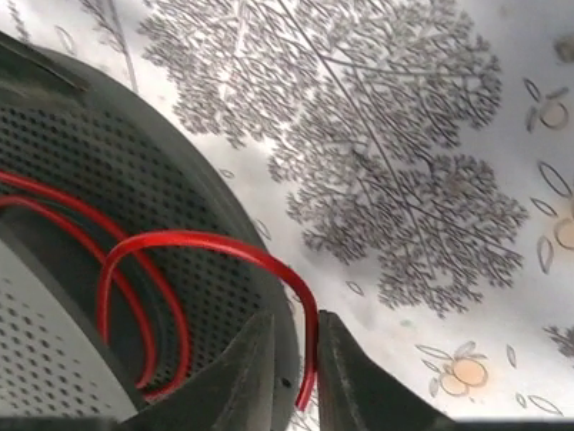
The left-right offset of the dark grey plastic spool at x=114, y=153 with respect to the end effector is 5.8 centimetres to the left.
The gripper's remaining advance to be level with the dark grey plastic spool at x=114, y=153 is 5.7 centimetres.
